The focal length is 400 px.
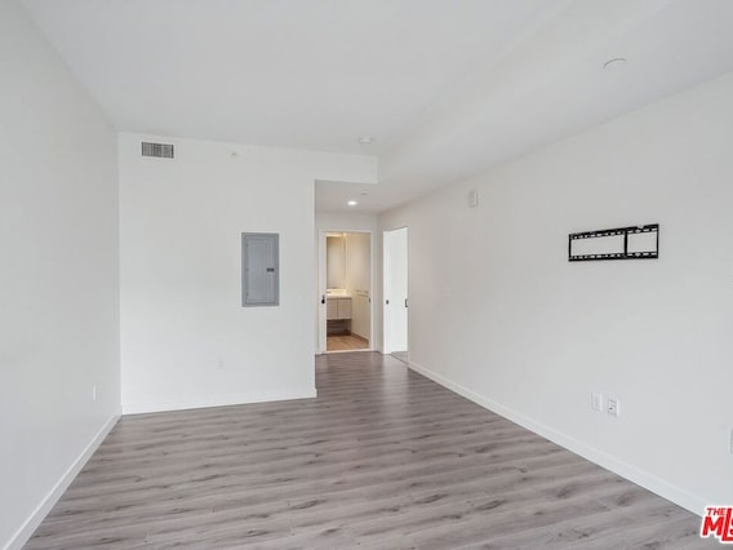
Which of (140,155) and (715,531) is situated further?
(140,155)

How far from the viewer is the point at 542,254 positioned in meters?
3.44

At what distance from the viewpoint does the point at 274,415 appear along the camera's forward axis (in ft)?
12.6

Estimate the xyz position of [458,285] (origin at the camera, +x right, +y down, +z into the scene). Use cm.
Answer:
(107, 13, 465)

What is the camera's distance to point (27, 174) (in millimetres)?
2016

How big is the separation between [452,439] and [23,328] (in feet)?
9.95

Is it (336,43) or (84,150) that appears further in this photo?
(84,150)

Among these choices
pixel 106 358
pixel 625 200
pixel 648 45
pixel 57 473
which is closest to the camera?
pixel 648 45

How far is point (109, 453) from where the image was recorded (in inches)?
117

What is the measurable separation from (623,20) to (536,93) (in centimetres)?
61

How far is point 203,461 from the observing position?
113 inches

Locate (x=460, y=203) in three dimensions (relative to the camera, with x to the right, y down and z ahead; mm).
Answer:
(1070, -826, 4610)

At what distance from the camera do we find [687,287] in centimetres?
240

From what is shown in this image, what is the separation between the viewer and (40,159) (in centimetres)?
215

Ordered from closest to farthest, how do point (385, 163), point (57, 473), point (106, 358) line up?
point (57, 473) → point (106, 358) → point (385, 163)

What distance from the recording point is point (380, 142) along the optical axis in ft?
13.6

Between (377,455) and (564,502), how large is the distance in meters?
1.25

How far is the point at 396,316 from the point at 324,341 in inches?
52.9

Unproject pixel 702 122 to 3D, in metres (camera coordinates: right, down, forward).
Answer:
(1.90, -0.87, 2.33)

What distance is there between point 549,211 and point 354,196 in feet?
8.93

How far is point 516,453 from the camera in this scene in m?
3.08

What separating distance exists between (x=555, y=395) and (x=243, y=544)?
257 centimetres

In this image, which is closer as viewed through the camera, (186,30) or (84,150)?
(186,30)
